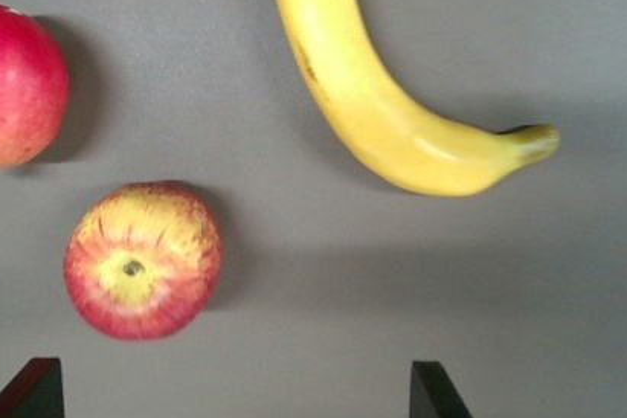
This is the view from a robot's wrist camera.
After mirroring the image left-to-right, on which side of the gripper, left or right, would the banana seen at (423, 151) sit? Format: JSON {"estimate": "left"}
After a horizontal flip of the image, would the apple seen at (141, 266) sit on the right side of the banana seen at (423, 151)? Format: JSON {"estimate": "yes"}
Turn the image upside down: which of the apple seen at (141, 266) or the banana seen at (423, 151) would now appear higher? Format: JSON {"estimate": "the apple"}
